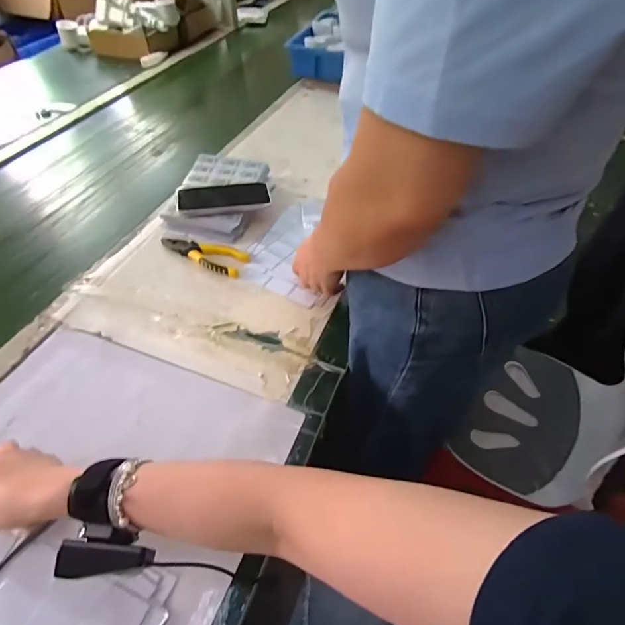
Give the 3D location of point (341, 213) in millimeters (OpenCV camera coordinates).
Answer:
(24, -81, 342)

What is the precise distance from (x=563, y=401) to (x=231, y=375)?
26.65 inches

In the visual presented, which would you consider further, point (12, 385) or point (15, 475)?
point (12, 385)

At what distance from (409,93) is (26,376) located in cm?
55.2

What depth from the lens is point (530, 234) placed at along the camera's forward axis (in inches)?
15.00

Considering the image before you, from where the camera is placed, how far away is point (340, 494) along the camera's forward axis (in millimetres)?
262

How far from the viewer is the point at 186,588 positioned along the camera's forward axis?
36.9 cm

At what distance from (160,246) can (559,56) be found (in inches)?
24.29

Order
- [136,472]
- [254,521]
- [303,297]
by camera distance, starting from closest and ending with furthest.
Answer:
[254,521] < [136,472] < [303,297]

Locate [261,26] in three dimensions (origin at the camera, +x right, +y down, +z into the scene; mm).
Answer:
(-193, -1075, 1616)

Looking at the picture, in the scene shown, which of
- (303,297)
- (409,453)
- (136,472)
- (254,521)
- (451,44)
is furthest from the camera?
(303,297)

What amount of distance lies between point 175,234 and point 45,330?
0.837 feet

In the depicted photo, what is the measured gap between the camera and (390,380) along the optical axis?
53.0 centimetres

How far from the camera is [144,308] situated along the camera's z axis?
603 mm

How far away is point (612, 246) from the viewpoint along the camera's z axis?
33.50 inches

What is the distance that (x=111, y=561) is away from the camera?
0.310 m

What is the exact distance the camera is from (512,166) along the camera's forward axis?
12.95 inches

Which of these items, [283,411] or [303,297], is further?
[303,297]

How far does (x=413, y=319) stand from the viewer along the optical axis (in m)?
0.457

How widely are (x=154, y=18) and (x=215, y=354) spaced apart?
1243mm

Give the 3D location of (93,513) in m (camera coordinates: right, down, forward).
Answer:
(-0.173, 0.161, 0.310)

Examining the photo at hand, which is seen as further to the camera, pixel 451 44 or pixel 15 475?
pixel 15 475

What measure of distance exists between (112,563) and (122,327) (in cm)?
34.3
